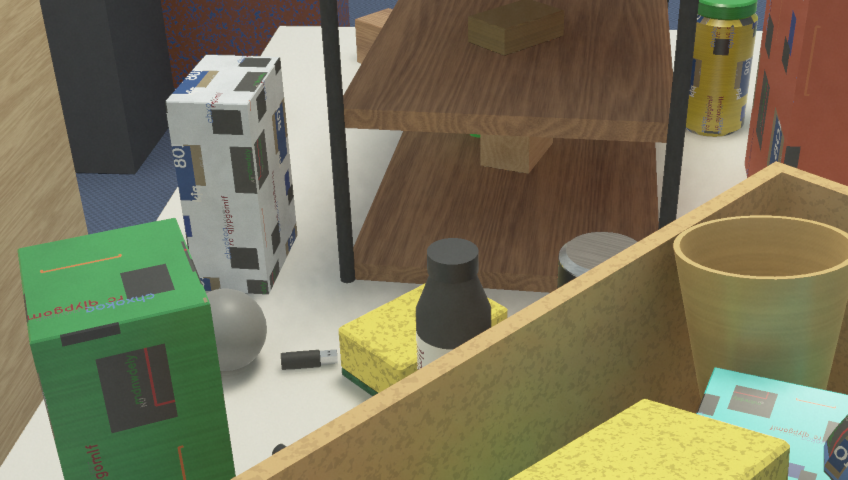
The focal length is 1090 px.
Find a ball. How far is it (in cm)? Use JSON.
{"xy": [236, 327], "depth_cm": 72.8}
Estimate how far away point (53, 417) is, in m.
0.45
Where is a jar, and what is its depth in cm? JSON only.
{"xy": [721, 66], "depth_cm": 102.3}
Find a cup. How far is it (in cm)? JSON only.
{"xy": [764, 309], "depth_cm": 50.8}
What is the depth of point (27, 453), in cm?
69.1
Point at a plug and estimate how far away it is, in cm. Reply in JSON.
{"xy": [308, 359], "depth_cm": 75.3}
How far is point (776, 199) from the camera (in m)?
0.64
